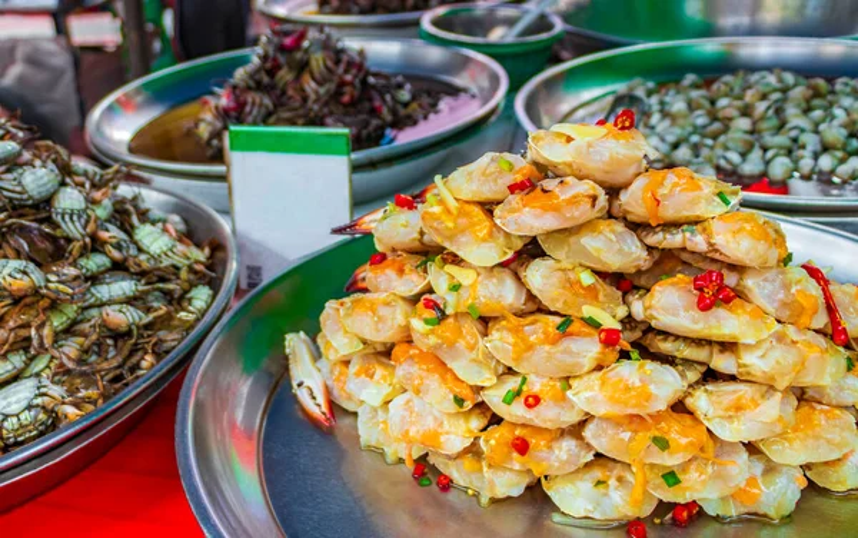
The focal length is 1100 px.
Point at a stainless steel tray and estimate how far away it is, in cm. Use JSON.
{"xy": [218, 69], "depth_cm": 130.3}
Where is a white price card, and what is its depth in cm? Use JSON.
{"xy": [286, 193], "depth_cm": 81.3}
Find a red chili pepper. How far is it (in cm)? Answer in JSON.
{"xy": [830, 305], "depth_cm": 63.4}
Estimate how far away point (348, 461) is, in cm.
68.3
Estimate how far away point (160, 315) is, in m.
0.795
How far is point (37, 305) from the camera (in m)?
0.757
